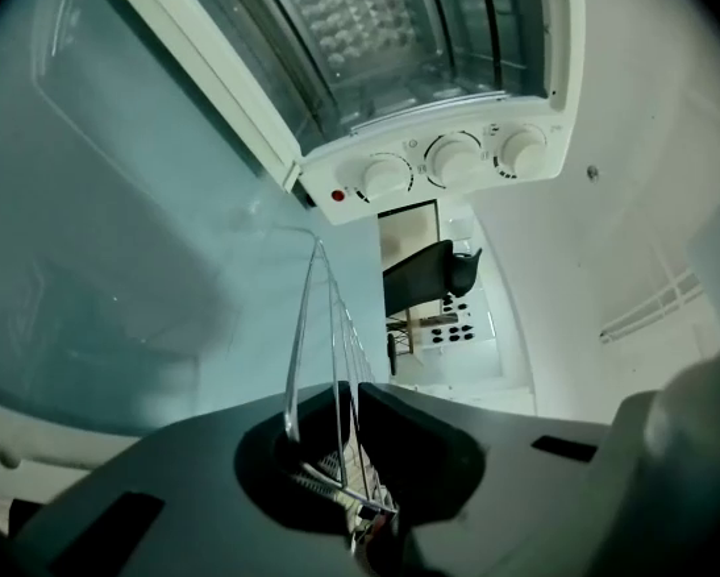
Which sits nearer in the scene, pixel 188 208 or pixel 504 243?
pixel 188 208

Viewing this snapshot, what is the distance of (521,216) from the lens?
2782 millimetres

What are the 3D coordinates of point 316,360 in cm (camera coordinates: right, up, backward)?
(-4.4, -7.4, -19.6)

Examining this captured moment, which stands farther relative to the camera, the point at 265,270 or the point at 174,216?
the point at 265,270

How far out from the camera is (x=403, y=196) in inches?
7.04

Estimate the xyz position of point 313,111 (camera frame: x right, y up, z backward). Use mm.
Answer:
(-44, 175, -154)

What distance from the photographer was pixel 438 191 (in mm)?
170

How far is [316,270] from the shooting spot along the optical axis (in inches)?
8.78

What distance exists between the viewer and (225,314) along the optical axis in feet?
0.348

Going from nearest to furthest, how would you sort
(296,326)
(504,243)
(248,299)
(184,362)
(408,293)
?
(184,362) → (248,299) → (296,326) → (408,293) → (504,243)

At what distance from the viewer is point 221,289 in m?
0.106

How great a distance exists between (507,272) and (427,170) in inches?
134.28

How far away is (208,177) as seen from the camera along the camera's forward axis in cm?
9.9

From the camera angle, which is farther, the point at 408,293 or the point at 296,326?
the point at 408,293

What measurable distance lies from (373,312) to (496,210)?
154.42 inches

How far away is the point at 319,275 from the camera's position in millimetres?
227

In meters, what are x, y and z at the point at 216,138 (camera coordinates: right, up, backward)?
(-0.101, 0.106, -0.101)

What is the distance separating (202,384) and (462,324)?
5.025m

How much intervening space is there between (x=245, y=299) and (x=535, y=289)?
3.492m

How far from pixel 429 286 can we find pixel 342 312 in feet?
2.762

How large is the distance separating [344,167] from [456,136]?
93 millimetres

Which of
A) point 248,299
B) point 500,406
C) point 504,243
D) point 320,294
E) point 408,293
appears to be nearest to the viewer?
point 248,299

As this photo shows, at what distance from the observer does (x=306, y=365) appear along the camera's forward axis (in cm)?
17.8
